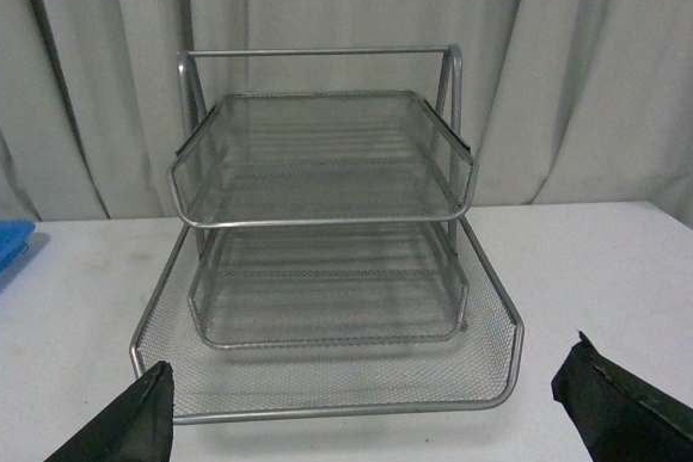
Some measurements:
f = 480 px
**Question:** How far is the rack at pixel 322,220 in front of your fingers, counting only the direction they point?
**Answer:** about 27.1 centimeters

